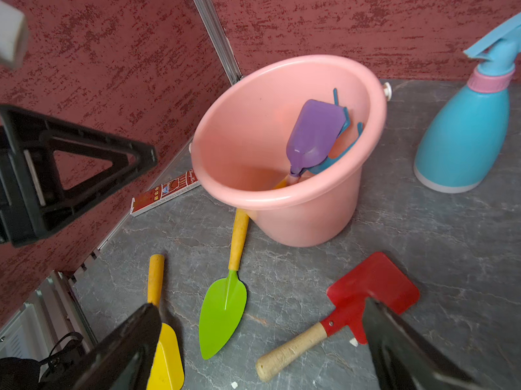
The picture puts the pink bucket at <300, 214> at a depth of 23.5 centimeters.
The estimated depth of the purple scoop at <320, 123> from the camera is 29.3 centimeters.
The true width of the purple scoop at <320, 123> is 6.1 centimeters.
